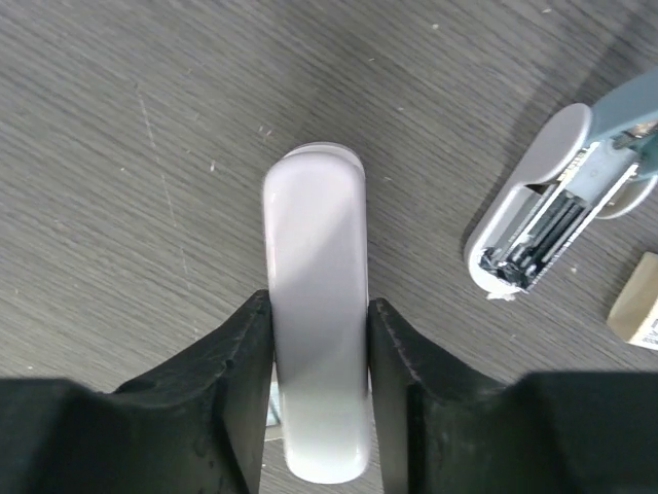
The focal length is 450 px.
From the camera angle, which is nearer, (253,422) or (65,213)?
(253,422)

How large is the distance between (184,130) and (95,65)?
3.4 centimetres

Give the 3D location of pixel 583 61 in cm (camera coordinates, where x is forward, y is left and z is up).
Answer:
(13.5, -7.8, 5.7)

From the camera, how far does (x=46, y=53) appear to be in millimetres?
145

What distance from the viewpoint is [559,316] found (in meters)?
0.17

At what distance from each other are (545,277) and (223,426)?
0.13 meters

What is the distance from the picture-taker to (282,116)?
5.81 inches

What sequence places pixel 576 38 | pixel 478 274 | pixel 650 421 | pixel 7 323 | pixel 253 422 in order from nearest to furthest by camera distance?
pixel 650 421
pixel 253 422
pixel 576 38
pixel 478 274
pixel 7 323

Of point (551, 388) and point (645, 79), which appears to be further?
point (645, 79)

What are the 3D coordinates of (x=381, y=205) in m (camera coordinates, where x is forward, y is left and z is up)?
(0.157, -0.019, 0.015)

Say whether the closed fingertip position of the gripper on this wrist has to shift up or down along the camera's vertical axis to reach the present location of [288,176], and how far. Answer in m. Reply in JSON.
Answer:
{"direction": "up", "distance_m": 0.038}

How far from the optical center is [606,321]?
0.555 feet

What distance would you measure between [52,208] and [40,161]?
1.8cm

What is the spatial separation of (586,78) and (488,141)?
3.4cm

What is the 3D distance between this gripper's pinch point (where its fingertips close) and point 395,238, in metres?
0.04

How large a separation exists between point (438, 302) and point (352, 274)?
0.06 m

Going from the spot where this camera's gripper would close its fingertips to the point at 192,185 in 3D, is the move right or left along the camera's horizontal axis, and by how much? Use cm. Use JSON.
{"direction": "left", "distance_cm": 4.6}

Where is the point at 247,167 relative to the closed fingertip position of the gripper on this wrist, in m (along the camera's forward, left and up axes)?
(0.006, 0.026, 0.048)

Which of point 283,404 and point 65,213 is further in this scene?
point 65,213

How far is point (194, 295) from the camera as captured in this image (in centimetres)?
17.7

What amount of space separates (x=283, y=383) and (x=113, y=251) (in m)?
0.09

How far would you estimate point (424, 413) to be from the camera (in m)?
0.06

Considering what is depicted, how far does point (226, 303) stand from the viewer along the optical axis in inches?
6.96

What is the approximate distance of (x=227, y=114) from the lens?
5.85 inches

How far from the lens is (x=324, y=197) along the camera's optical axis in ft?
0.39

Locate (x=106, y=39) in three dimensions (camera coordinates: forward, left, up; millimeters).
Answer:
(142, 71, 66)

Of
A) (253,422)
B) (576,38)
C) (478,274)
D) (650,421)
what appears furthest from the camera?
(478,274)
